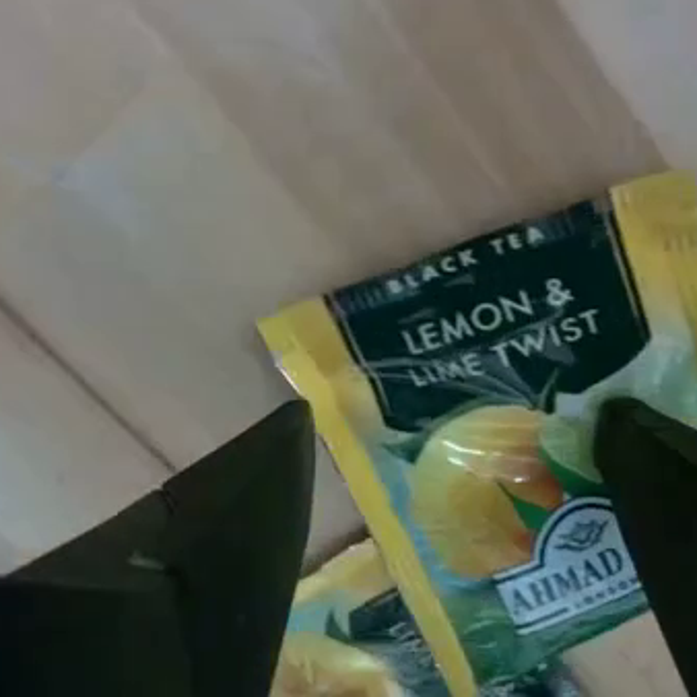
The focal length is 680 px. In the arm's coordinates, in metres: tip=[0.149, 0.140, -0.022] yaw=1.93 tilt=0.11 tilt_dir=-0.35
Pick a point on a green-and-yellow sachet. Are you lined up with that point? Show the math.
Green-and-yellow sachet: at (528, 460)
Going straight down, the gripper lands at: (477, 437)
Error right in the picture ≈ 0.008 m
Error up in the picture ≈ -0.002 m
Picture right, in the arm's axes = (cos(yaw), sin(yaw)) = (cos(1.93), sin(1.93)) = (-0.352, 0.936)
Picture up, in the arm's axes = (-sin(yaw), cos(yaw)) = (-0.936, -0.352)
Move = error right · picture right + error up · picture up = 0.008 · (-0.352, 0.936) + (-0.002) · (-0.936, -0.352) = (-0.001, 0.008) m
New position = tip + move = (0.149, 0.140) + (-0.001, 0.008) = (0.148, 0.148) m
Distance to move = √((-0.001)² + 0.008²) = 0.008 m
Lined up (within 0.02 m)? 0.008 < 0.02, so yes
